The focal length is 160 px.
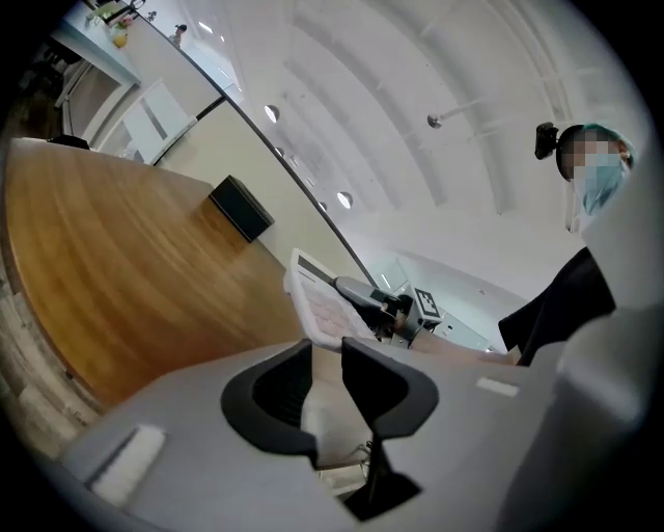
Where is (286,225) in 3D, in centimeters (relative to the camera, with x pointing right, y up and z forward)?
(-16.8, 15.0, 59.0)

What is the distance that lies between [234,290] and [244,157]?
51.6 centimetres

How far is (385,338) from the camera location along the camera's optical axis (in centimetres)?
21.5

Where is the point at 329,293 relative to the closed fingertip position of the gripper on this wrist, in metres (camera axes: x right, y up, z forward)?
(-0.009, 0.014, 0.098)

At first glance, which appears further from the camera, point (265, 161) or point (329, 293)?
point (265, 161)

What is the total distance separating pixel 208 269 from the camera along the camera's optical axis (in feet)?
0.720

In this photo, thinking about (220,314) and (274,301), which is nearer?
(220,314)

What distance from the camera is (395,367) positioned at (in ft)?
0.216

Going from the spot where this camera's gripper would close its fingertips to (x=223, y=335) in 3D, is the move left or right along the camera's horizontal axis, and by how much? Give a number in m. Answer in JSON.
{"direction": "left", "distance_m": 0.143}

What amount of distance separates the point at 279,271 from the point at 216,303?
0.352 m

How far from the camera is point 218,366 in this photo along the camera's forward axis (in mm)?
61

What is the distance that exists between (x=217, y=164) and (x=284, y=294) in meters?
0.543

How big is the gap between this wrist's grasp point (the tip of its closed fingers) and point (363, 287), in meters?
0.131

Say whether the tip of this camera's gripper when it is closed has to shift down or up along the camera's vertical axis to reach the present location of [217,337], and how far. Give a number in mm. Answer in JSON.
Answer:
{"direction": "down", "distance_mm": 35}

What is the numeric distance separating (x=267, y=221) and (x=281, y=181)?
196 mm

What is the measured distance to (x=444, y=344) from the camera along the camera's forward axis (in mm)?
199

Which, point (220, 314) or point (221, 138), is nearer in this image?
point (220, 314)

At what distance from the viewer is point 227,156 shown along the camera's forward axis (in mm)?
453

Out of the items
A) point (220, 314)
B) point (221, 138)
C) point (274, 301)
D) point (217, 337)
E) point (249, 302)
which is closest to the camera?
point (217, 337)

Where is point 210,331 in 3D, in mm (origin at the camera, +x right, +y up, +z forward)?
(-142, -80, 151)

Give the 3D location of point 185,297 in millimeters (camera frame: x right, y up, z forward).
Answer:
(-176, -40, 148)

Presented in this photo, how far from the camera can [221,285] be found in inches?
8.98

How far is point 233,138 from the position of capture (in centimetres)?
43.7

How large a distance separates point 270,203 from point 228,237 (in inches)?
9.84

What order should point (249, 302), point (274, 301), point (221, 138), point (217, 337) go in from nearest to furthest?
point (217, 337) < point (249, 302) < point (274, 301) < point (221, 138)

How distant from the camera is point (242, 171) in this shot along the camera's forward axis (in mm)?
486

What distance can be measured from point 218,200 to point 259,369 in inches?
20.23
